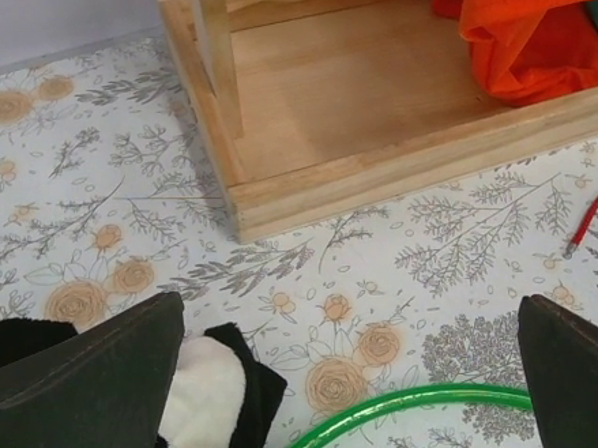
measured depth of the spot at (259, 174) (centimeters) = 46.3
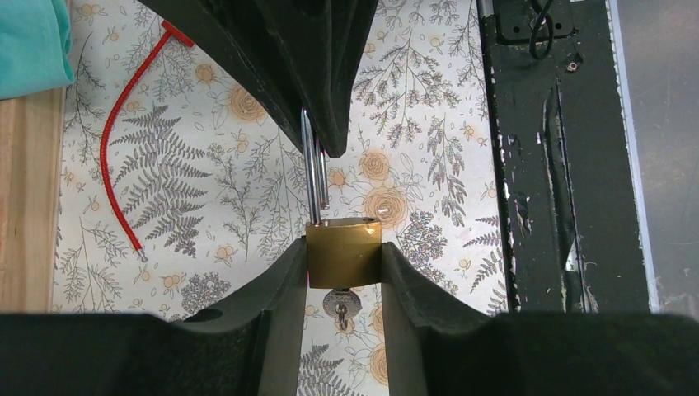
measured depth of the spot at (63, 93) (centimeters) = 35.7
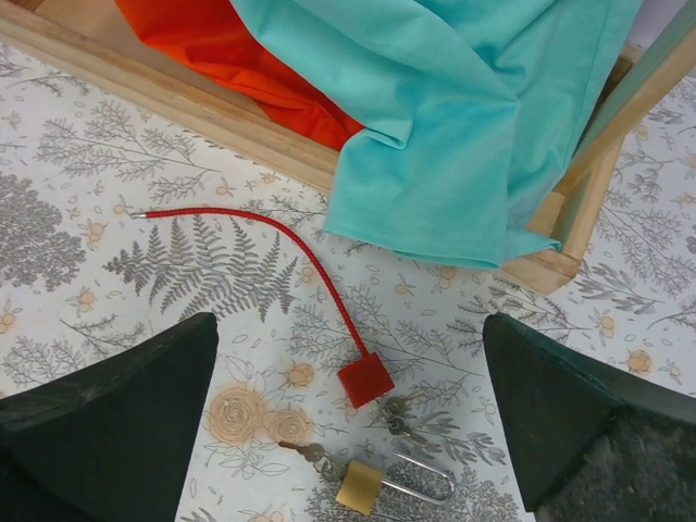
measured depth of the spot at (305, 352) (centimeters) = 36.9
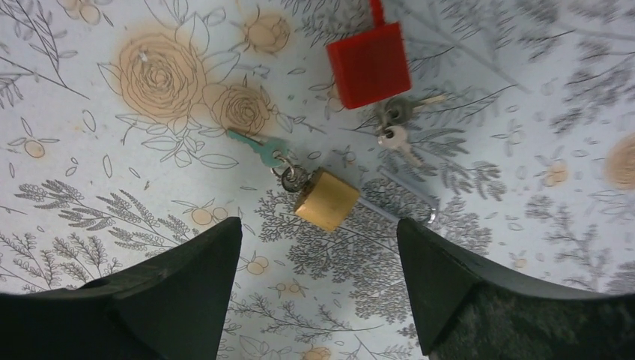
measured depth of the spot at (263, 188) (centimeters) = 18.5
